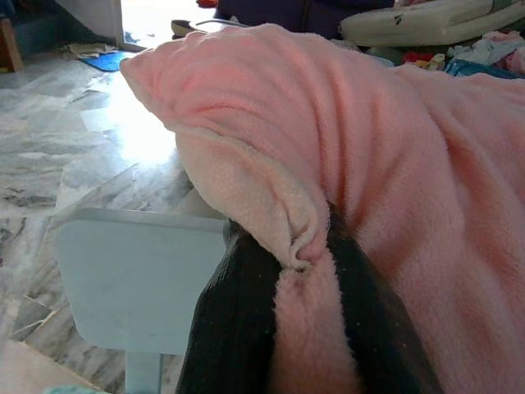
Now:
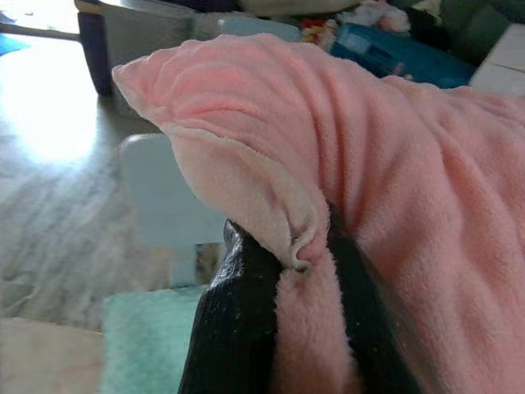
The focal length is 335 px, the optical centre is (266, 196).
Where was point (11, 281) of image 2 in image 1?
[34, 299]
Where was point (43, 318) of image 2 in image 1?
[45, 350]
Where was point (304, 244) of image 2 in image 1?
moved
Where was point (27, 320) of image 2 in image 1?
[30, 348]
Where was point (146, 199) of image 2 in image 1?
[86, 288]
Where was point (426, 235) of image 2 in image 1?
moved
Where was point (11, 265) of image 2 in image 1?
[39, 281]
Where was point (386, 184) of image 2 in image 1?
moved
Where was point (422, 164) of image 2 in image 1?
moved
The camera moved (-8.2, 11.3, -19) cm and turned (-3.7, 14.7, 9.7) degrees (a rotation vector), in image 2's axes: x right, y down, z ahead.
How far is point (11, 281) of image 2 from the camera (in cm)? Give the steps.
Same point in image 1: (34, 299)
Lens distortion: small
Corrected for the turn = (34, 299) rotated by (3.7, -14.7, -9.7) degrees = (-89, 352)
Parallax in x = -89 − 11 = -100 px
Pixels from centre = -89 − 266 = -355 px
Depth = (focal length × move right − pixels from centre × move ahead) ÷ parallax = (335 × (-8.2) − (-355) × (-19)) ÷ (-100) = (-2747 − 6745) ÷ (-100) = -9492 ÷ (-100) = 94.9 cm
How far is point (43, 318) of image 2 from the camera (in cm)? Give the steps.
Same point in image 1: (45, 350)
Lens distortion: small
Corrected for the turn = (45, 350) rotated by (3.7, -14.7, -9.7) degrees = (-58, 405)
Parallax in x = -58 − 43 = -101 px
Pixels from centre = -58 − 266 = -324 px
Depth = (focal length × move right − pixels from centre × move ahead) ÷ parallax = (335 × (-8.2) − (-324) × (-19)) ÷ (-101) = (-2747 − 6156) ÷ (-101) = -8903 ÷ (-101) = 88.1 cm
